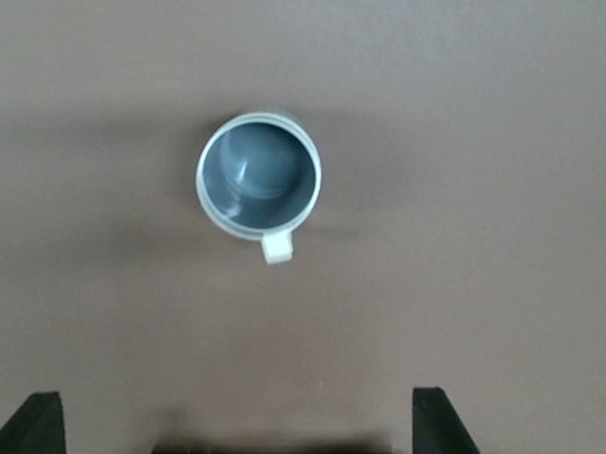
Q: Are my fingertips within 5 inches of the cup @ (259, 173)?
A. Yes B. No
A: B. No
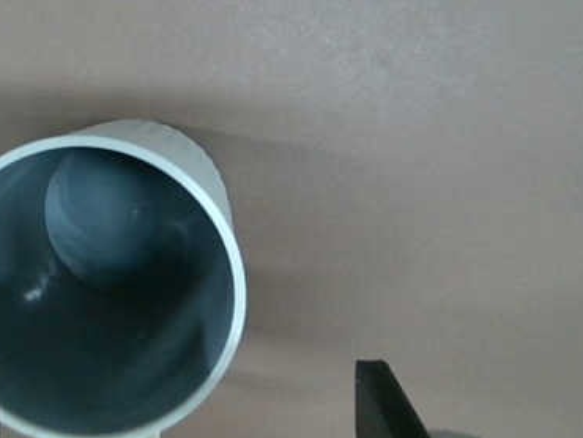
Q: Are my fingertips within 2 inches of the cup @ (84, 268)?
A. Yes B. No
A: B. No
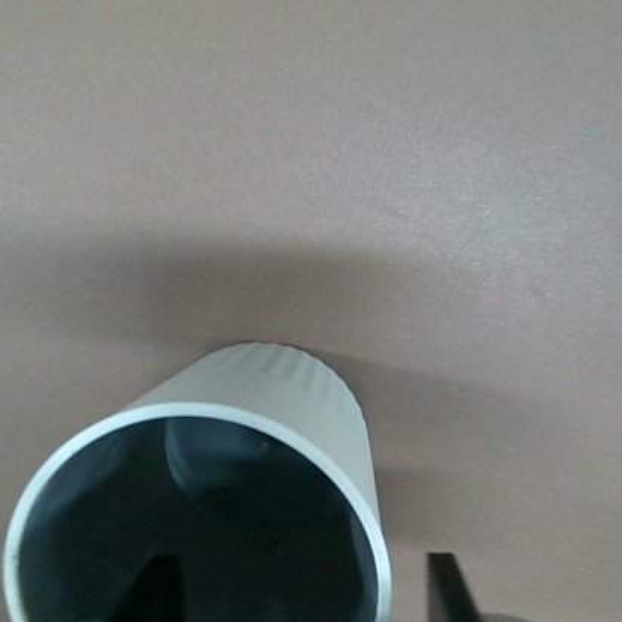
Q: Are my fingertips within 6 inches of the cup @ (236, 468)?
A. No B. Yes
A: B. Yes
